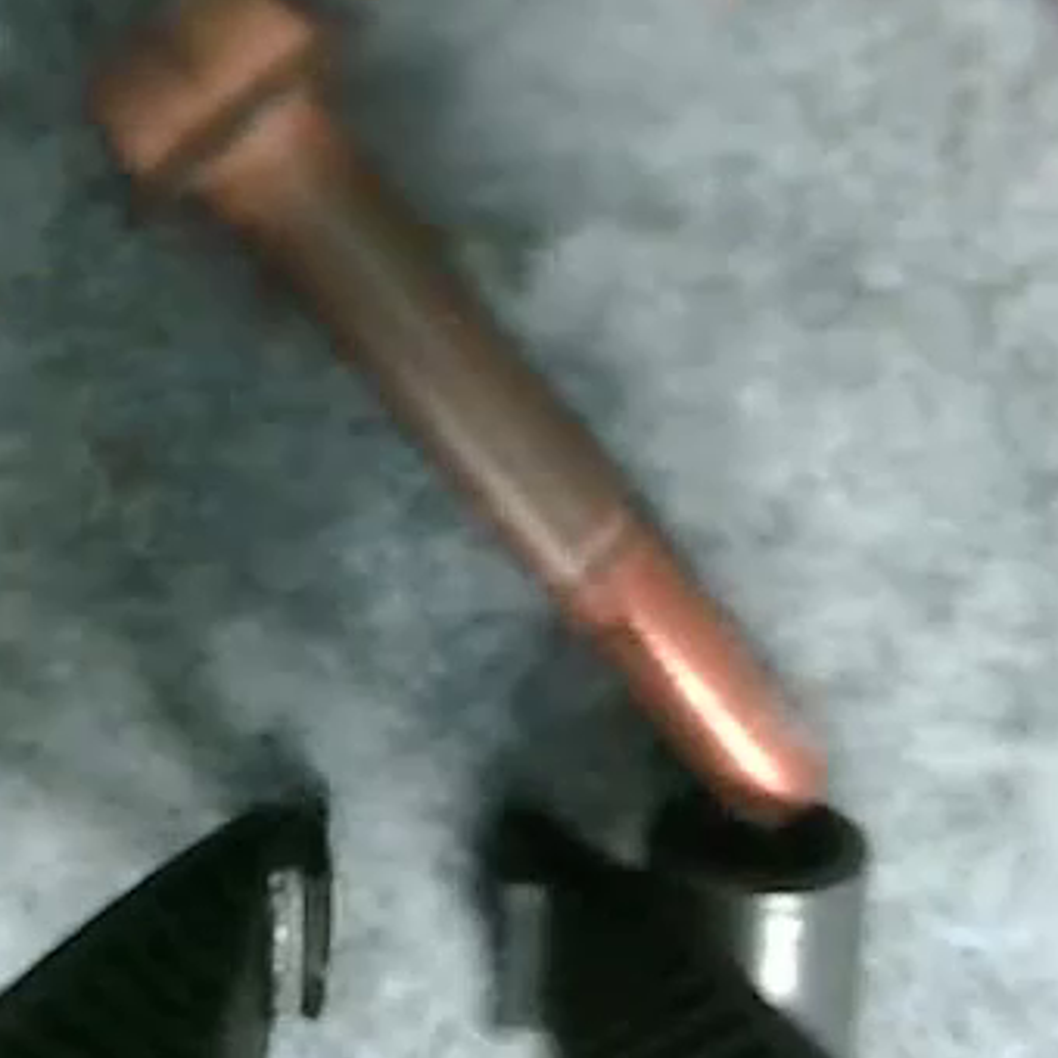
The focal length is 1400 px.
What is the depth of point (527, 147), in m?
0.092
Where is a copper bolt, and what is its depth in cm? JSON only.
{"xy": [213, 113], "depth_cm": 8.2}
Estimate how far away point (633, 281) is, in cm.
9.6
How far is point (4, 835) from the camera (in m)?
0.111
